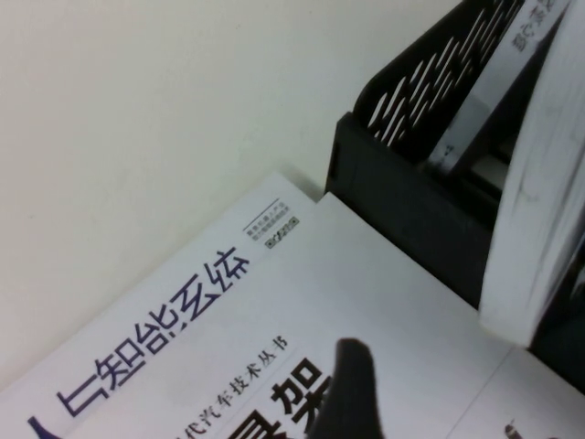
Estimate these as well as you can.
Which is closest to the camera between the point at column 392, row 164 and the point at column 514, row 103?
point at column 392, row 164
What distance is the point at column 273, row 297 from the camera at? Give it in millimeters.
235
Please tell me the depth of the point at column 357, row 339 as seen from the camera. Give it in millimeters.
227
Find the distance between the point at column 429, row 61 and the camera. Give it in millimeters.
244
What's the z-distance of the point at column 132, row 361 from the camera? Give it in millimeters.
230
